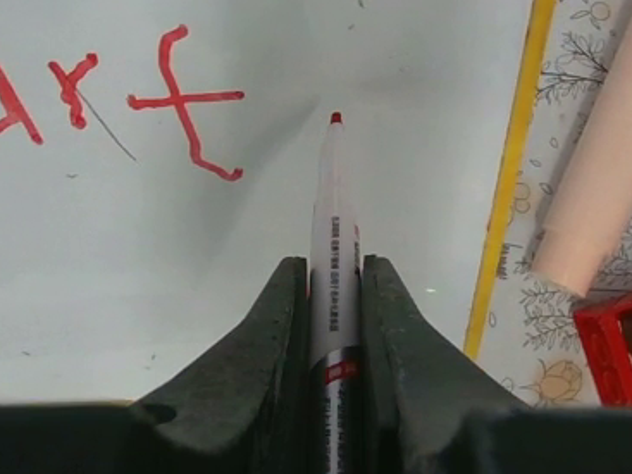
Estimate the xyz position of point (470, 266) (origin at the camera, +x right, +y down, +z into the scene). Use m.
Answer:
(0.052, 0.009, 0.250)

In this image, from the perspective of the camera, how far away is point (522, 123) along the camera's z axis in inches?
8.26

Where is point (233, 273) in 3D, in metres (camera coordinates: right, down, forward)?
(-0.027, 0.012, 0.249)

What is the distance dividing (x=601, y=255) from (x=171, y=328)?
17.4 cm

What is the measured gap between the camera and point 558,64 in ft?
1.101

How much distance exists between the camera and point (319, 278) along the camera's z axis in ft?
0.406

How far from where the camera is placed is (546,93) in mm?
335

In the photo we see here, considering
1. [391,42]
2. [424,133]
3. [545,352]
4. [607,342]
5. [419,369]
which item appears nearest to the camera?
[419,369]

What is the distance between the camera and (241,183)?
0.222 metres

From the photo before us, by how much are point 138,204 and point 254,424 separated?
0.164 metres

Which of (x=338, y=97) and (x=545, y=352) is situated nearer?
(x=338, y=97)

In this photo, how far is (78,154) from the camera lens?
0.212 metres

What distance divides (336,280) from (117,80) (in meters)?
0.105

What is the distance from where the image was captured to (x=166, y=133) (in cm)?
20.8

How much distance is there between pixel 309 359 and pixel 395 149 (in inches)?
4.51

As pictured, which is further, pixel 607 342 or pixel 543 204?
pixel 543 204

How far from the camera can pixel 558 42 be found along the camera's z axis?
336 mm

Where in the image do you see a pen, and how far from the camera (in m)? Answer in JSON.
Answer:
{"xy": [329, 211], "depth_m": 0.137}
